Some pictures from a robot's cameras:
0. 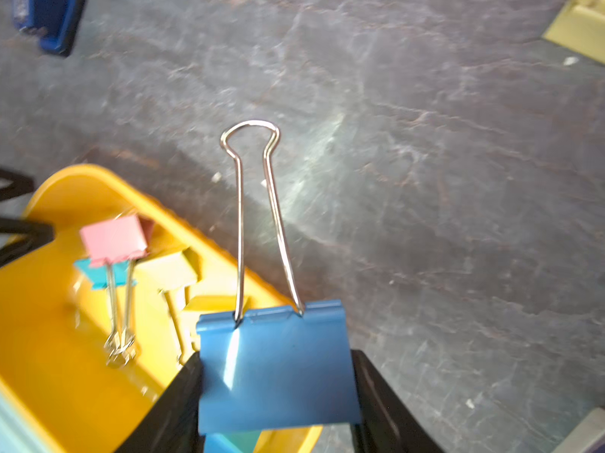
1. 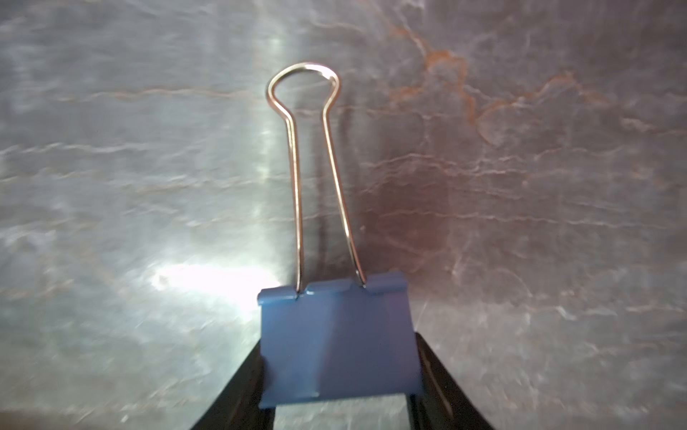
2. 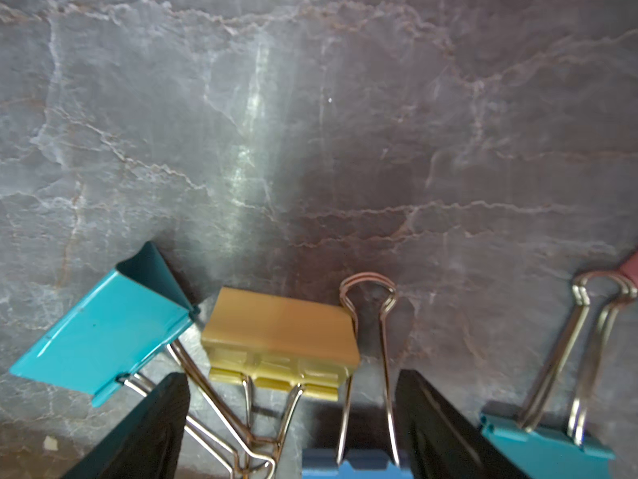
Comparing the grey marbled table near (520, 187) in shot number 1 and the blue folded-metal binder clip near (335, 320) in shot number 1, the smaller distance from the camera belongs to the blue folded-metal binder clip.
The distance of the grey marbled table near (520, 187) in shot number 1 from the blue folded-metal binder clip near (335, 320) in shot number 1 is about 0.092 metres.
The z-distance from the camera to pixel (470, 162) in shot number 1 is 0.099 metres.
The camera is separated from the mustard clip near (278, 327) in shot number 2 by 0.095 metres.
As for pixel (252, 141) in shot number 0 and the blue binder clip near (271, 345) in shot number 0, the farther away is pixel (252, 141) in shot number 0.
